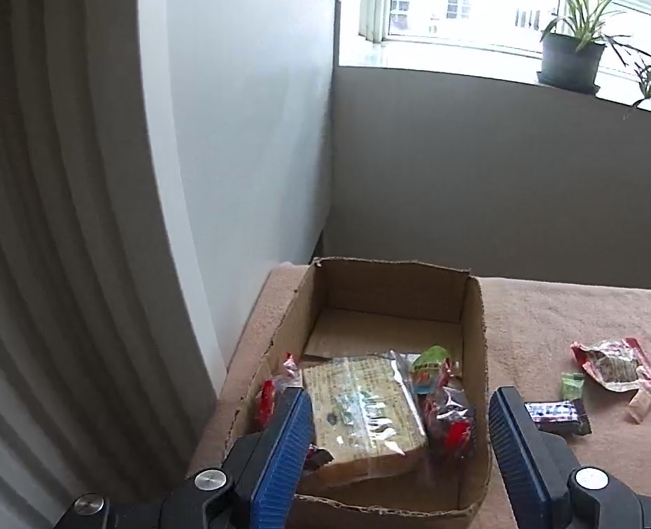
**Looking at this photo, what's the depth of the spot at 416,294? (Unit: inches) Format: JSON**
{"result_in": 17.2}

**the depth at the potted plant @ 574,55? (Unit: inches) Format: JSON**
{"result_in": 27.5}

**Point to the cardboard box, then give the depth in inches. Format: JSON**
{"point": [476, 332], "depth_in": 14.4}

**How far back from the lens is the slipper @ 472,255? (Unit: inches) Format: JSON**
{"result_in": null}

